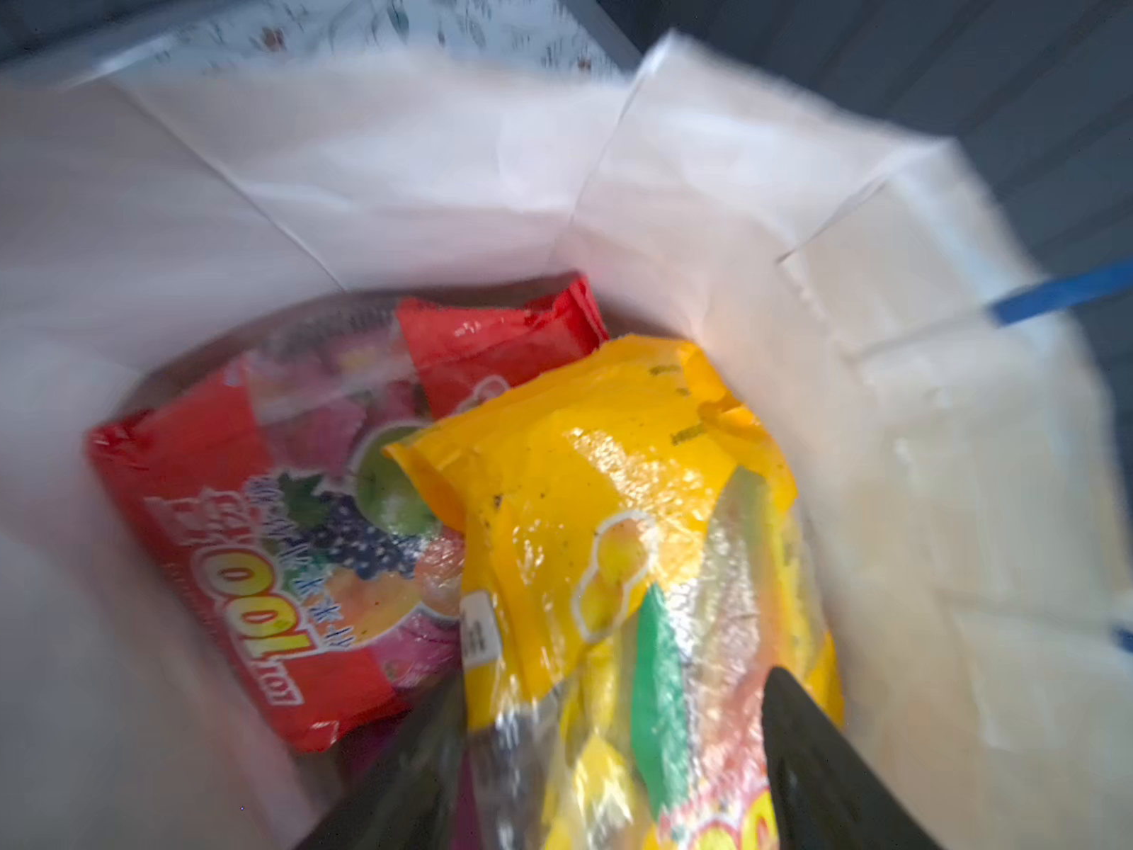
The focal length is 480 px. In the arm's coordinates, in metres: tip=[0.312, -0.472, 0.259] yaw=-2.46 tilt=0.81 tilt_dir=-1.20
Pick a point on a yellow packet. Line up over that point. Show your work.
Yellow packet: at (615, 488)
Where the gripper would land: (582, 680)
Gap right in the image ≈ 0.008 m
Gap up in the image ≈ 0.043 m
Image right, in the arm's axes = (cos(yaw), sin(yaw)) = (cos(-2.46), sin(-2.46)) = (-0.777, -0.630)
Image up, in the arm's axes = (-sin(yaw), cos(yaw)) = (0.630, -0.777)
Move = gap right × image right + gap up × image up = 0.008 × (-0.777, -0.630) + 0.043 × (0.630, -0.777) = (0.021, -0.038) m
Target = tip + move = (0.312, -0.472) + (0.021, -0.038) = (0.333, -0.510) m
Length of the move = √(0.021² + (-0.038)²) = 0.043 m
Lined up already (within 0.02 m)? 0.043 ≥ 0.02, so no
